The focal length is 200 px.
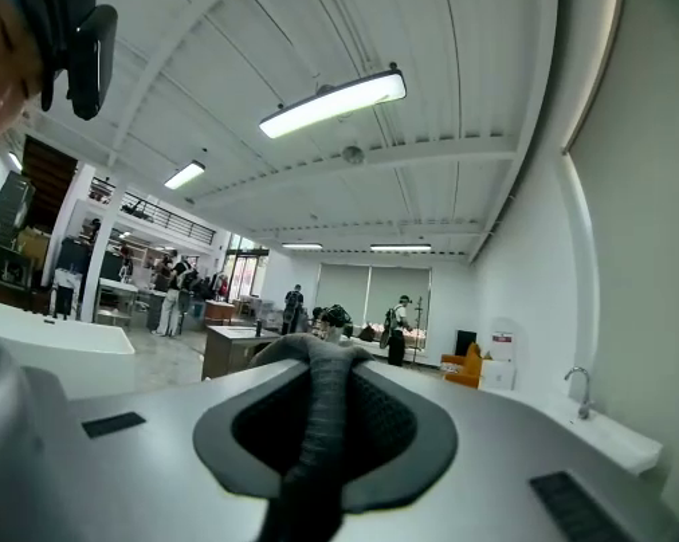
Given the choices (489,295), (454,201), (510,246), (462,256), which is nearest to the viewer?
(510,246)

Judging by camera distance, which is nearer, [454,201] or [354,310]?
[454,201]

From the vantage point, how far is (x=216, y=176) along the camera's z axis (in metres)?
2.815

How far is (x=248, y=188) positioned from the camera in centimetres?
287.5

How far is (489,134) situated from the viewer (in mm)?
1427

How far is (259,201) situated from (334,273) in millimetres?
2861

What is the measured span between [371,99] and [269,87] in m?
0.954

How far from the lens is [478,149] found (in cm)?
147.7

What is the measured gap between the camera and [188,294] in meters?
3.656

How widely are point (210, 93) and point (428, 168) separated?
2.427 meters

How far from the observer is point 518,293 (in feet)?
6.097

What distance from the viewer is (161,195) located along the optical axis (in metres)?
3.154

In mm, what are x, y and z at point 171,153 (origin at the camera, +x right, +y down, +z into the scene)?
(-2478, -1717, 2192)

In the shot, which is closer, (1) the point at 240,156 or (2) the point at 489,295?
(1) the point at 240,156

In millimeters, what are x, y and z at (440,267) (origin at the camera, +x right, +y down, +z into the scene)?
(2588, -71, 4934)

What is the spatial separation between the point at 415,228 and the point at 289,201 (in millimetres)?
2347

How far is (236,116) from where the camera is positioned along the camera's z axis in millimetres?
1630

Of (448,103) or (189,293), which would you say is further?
(189,293)

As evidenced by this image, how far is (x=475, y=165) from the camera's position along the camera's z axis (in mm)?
1851

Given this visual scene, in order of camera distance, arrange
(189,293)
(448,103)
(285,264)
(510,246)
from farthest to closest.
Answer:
(285,264), (189,293), (510,246), (448,103)

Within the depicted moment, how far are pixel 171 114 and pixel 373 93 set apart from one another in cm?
223.9

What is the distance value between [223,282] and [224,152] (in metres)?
3.627

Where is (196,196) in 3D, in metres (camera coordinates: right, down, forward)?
(-3.010, -1.555, 3.588)
